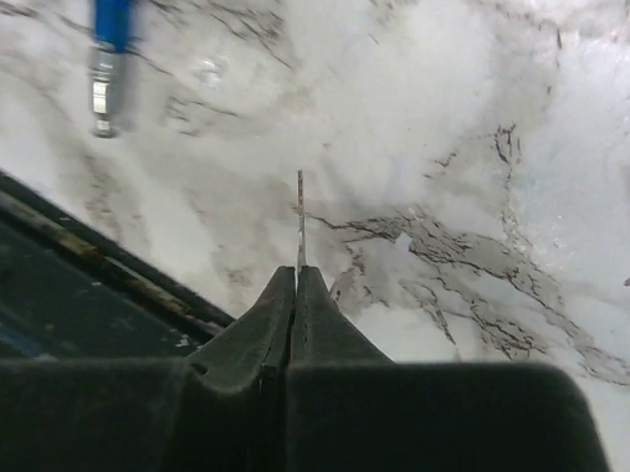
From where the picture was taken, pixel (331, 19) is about 16.0cm away.
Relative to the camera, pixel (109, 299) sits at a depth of 23.0cm.
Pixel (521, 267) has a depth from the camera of 18.0cm.
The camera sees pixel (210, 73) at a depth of 17.6cm.
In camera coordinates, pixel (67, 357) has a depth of 25.0cm.
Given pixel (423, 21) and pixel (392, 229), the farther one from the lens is pixel (392, 229).
